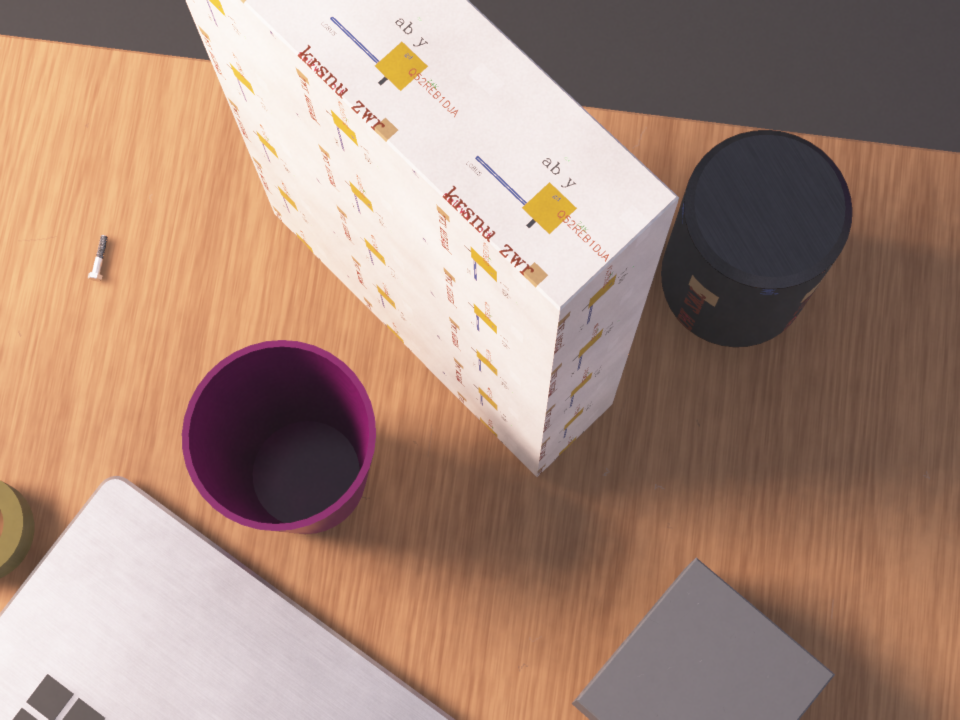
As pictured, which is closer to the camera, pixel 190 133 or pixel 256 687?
pixel 256 687

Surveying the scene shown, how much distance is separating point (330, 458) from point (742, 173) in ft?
0.80

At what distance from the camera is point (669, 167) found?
0.81 m

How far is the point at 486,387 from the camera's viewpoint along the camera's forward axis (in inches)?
27.15

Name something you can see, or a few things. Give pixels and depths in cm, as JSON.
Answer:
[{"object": "can", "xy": [754, 237], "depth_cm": 68.4}, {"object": "cup", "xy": [280, 438], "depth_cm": 77.3}]

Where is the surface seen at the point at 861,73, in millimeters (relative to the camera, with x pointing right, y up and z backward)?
(385, 289, -1583)

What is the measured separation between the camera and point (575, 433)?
0.75m

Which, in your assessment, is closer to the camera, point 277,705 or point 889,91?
point 277,705

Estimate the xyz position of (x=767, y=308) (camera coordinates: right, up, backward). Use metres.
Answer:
(0.131, 0.023, -0.713)

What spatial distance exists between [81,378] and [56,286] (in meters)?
0.05

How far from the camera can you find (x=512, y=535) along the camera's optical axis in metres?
0.76

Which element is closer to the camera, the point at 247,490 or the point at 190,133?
the point at 247,490

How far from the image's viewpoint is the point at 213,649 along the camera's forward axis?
0.74 metres

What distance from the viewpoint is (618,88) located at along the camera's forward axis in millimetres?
1583

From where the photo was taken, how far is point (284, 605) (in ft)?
2.44

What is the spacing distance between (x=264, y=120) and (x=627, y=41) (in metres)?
1.02

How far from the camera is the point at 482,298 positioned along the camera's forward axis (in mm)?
556

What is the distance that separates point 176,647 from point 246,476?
8.7cm
